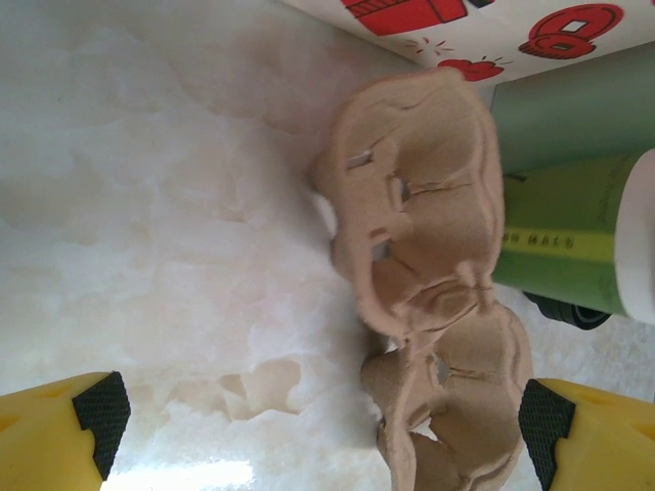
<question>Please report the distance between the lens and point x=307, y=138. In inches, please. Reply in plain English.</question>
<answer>The depth of point x=307, y=138 is 7.3in.</answer>
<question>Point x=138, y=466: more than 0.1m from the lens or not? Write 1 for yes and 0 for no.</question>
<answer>1</answer>
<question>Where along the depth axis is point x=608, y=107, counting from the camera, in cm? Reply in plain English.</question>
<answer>The camera sees point x=608, y=107 at a depth of 21.3cm.</answer>
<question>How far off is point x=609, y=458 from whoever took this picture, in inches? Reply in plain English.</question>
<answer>The range from the camera to point x=609, y=458 is 2.7in.</answer>
